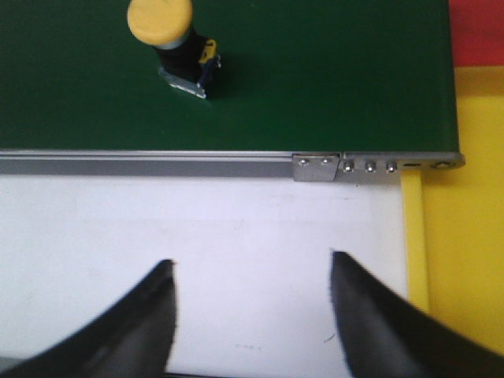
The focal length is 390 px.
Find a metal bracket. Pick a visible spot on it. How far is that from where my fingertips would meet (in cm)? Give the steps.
Where the fingertips would meet: at (259, 286), depth ~ 11.7 cm
Metal bracket: at (312, 168), depth ~ 29.2 cm
Forward = object depth - fingertip depth = 29.2 - 11.7 = 17.5 cm
Right of the fingertips ~ 4.4 cm
Down from the fingertips ~ -4.0 cm
Total distance = sqrt(forward**2 + right**2 + down**2) = sqrt(17.5**2 + 4.4**2 + (-4.0)**2) = 18.5 cm
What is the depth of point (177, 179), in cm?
35.0
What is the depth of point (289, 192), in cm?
33.3
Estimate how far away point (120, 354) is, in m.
0.070
